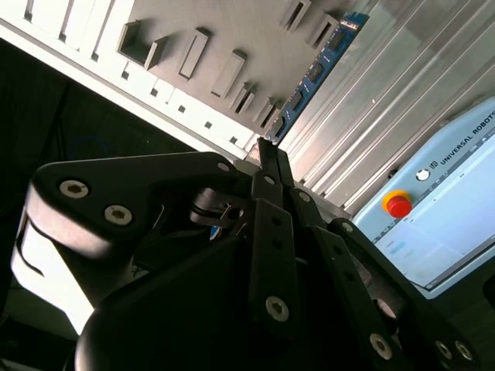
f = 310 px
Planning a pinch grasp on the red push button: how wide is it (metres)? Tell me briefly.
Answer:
Just about 0.029 m.
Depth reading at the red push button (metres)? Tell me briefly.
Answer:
About 0.397 m.
